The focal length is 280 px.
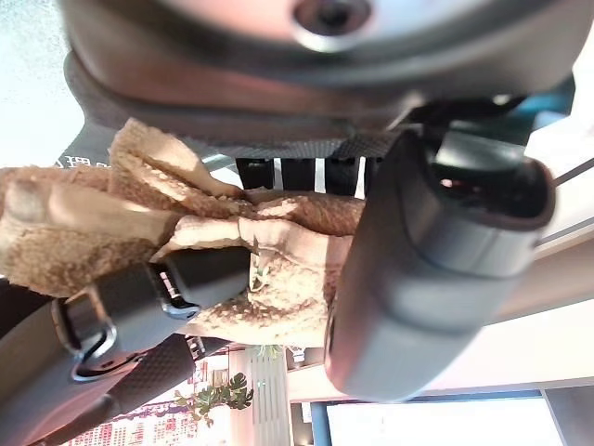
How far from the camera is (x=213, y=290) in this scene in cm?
8.7

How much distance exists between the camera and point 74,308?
80 millimetres

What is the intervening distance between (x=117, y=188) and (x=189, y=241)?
0.099ft

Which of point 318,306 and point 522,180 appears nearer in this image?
point 522,180

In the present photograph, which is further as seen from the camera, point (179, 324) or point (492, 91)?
point (179, 324)

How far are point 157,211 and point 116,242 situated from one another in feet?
0.055

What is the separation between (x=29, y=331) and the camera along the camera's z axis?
0.252ft

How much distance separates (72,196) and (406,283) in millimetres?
102

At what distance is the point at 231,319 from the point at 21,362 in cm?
5.6

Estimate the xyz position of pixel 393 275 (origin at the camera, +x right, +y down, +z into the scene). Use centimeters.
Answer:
(1.8, 0.9, 6.2)

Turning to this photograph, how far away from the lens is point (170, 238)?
94 mm

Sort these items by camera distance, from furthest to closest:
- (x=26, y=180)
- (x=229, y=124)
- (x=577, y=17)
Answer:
(x=26, y=180), (x=229, y=124), (x=577, y=17)

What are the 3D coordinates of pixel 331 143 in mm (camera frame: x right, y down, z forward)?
(5, -22, 67)

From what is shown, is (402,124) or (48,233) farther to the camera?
(48,233)

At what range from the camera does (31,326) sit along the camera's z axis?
7.7 centimetres

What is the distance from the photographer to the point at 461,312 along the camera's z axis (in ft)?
0.198

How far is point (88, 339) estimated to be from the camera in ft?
0.257

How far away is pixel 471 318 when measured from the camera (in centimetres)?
6.1

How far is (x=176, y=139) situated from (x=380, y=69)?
2.49 inches

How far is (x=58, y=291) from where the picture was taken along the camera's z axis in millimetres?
93

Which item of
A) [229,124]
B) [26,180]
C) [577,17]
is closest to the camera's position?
[577,17]

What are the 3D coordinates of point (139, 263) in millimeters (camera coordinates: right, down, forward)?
(-53, 9, 86)

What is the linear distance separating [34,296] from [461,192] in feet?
0.433
